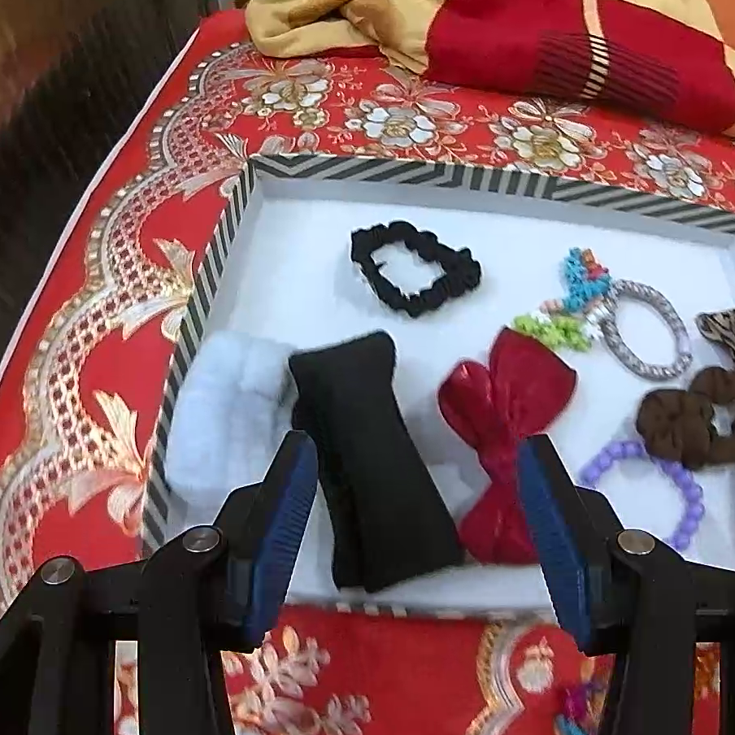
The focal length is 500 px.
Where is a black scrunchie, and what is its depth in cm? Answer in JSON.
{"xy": [459, 278], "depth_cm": 26.9}
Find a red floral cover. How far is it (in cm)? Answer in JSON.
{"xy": [382, 733], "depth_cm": 16.9}
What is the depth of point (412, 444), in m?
0.204
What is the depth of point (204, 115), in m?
0.346
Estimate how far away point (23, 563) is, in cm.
18.6
